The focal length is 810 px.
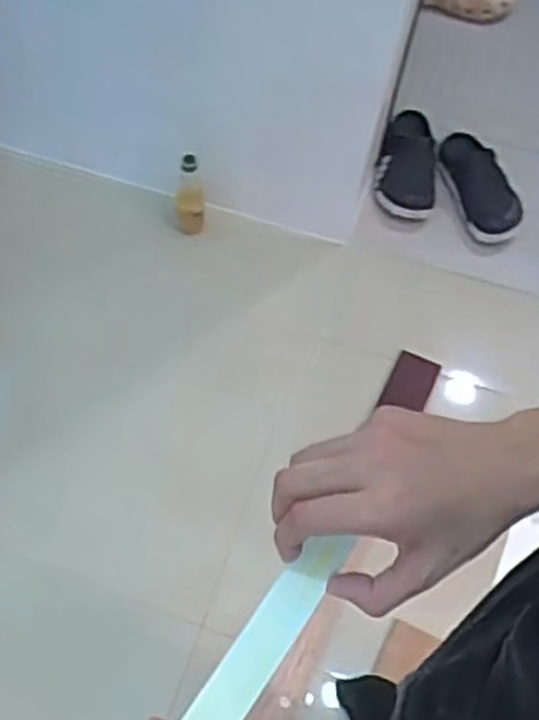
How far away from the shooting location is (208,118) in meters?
1.63

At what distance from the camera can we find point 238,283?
5.927ft

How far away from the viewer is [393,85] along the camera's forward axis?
1.70 meters

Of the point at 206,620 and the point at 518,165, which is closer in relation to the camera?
the point at 206,620

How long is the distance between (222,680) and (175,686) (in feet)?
3.19

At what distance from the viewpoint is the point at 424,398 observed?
63.93 inches

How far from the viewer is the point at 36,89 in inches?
64.21

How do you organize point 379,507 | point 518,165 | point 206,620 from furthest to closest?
point 518,165 → point 206,620 → point 379,507

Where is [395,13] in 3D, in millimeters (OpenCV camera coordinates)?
(216, -610, 1545)

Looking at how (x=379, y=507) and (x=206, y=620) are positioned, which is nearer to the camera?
(x=379, y=507)

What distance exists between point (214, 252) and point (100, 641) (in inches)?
34.38

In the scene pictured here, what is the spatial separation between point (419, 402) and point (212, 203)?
0.60 metres

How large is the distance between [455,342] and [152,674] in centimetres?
87.0

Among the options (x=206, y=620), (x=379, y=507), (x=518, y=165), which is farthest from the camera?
(x=518, y=165)

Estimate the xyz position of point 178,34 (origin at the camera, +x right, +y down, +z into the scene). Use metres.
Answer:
(-0.165, -0.564, 1.465)

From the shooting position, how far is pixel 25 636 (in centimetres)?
127.6

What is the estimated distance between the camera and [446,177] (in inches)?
73.17

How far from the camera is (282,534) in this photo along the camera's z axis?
0.42m

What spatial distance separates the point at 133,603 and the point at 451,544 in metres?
1.01

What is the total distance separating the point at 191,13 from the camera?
4.737 ft

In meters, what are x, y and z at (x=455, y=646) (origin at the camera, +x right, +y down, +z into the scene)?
(0.120, 0.188, 0.531)

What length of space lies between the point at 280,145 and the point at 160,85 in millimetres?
274
